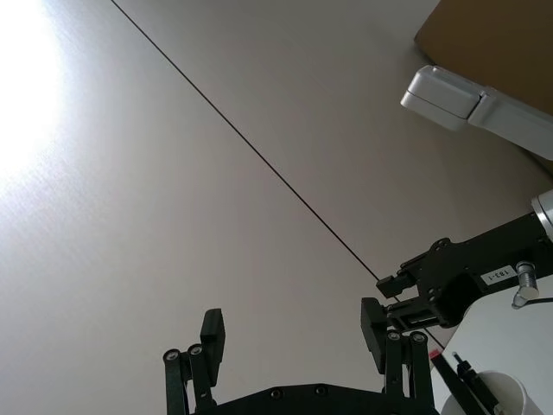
Operator: In this picture, how far from the camera is the point at 416,310? (Unit: cm) Answer in JSON.
Robot: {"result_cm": 27}
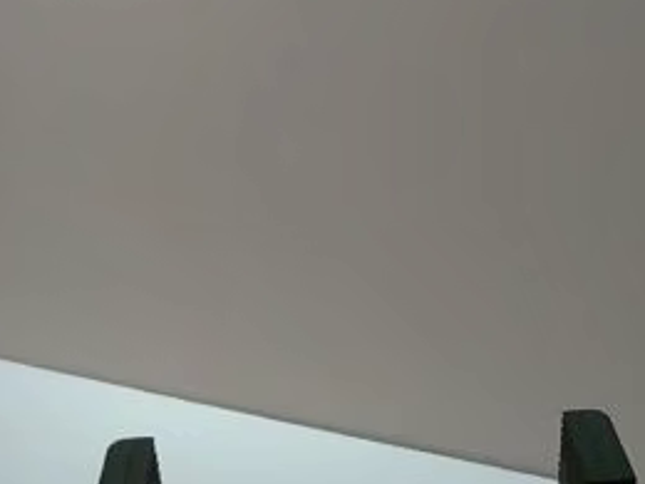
Operator: In this picture, how far from the camera is the point at 375,204? (Unit: cm) Answer in JSON.
Robot: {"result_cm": 60}
